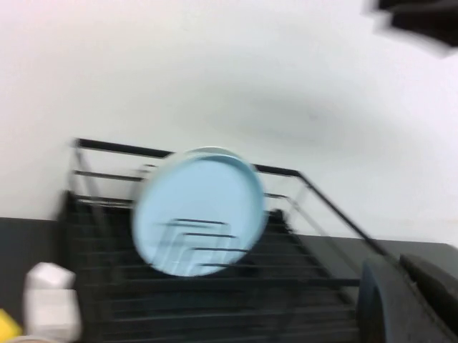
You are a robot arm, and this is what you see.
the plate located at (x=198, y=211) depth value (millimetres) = 628
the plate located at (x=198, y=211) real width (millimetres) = 200
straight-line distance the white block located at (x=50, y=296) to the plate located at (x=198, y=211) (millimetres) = 225
